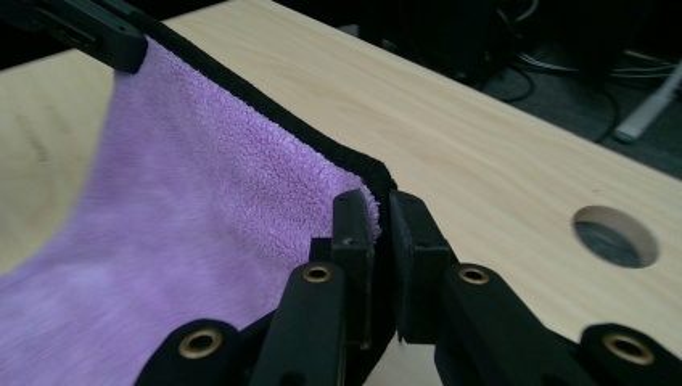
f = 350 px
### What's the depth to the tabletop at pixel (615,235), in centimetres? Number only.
24.1

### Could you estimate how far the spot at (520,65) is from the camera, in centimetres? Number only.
168.1

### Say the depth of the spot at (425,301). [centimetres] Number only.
7.5

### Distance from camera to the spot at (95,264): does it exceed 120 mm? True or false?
True

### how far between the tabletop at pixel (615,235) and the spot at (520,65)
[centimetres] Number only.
171.8

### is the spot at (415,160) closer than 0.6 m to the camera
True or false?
True

